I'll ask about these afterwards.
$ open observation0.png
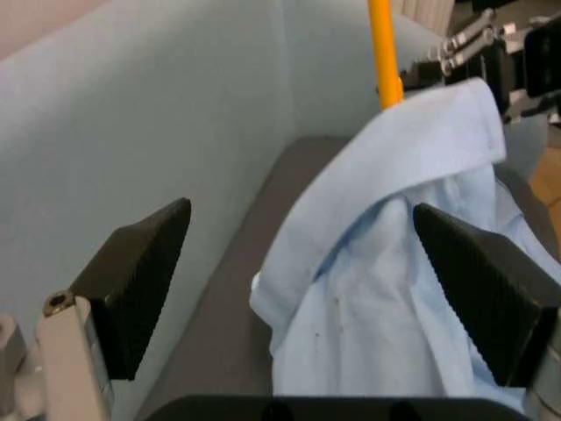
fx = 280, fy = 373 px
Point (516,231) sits 45 centimeters from the camera.
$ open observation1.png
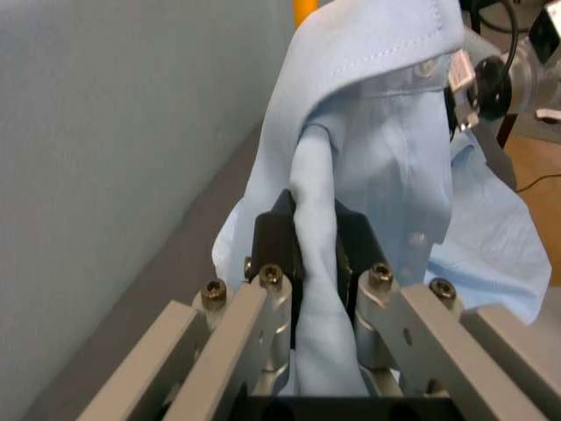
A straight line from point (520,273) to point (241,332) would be 48 centimeters long.
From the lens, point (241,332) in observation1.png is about 7 centimeters away.
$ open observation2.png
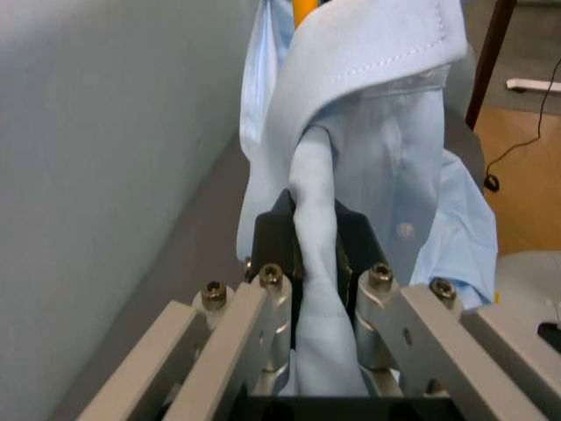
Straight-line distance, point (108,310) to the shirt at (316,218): 55 centimeters.
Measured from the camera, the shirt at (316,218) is 11 centimeters away.
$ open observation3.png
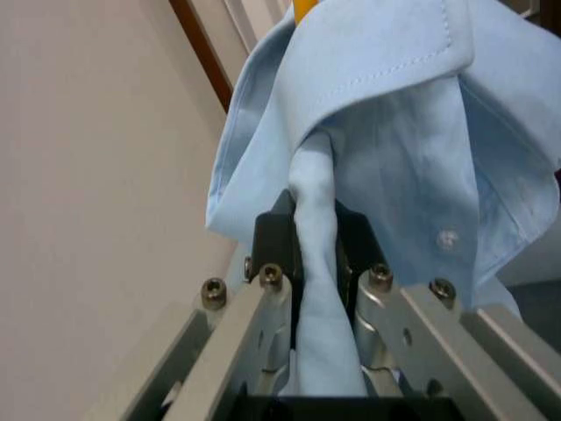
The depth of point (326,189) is 12 centimeters.
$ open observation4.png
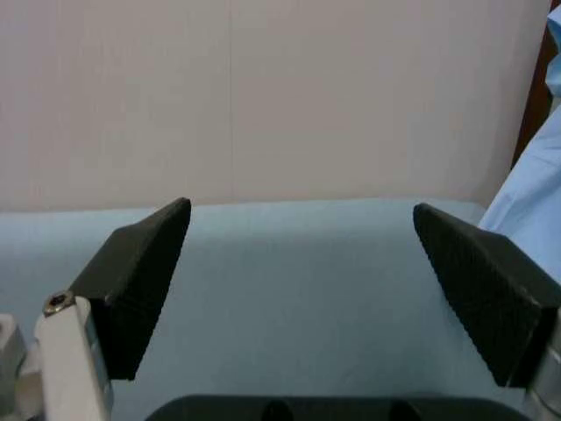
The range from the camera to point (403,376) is 73 centimeters.
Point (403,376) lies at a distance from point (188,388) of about 53 centimeters.
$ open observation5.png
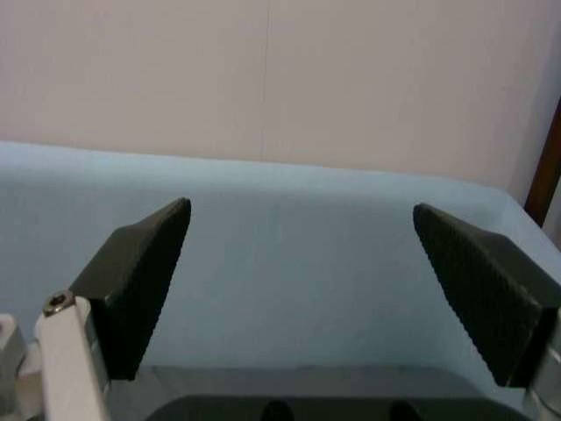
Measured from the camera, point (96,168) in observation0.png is 34 centimeters away.
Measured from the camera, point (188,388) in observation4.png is 62 centimeters away.
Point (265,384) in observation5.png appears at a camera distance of 71 centimeters.
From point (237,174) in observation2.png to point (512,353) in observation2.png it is 66 centimeters.
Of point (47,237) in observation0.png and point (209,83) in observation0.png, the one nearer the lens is point (47,237) in observation0.png.
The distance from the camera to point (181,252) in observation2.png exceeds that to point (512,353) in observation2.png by 54 centimeters.
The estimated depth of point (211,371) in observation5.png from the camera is 73 centimeters.
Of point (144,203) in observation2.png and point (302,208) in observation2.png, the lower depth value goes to point (302,208) in observation2.png.
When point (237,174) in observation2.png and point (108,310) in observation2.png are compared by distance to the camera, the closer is point (108,310) in observation2.png.
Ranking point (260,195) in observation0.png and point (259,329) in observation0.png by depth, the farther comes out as point (260,195) in observation0.png.
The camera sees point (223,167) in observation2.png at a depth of 72 centimeters.
